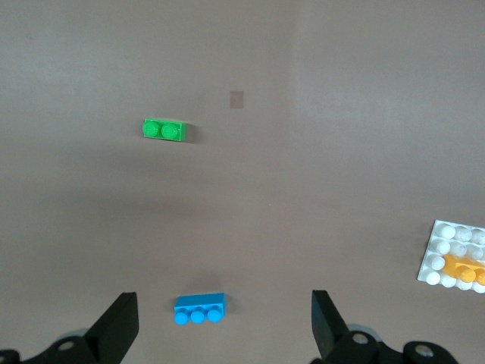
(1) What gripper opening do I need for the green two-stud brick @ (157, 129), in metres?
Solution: roughly 0.030 m
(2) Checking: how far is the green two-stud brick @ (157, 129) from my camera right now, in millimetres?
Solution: It's 487 mm away.
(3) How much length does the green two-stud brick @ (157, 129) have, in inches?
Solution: My estimate is 2.7 in.
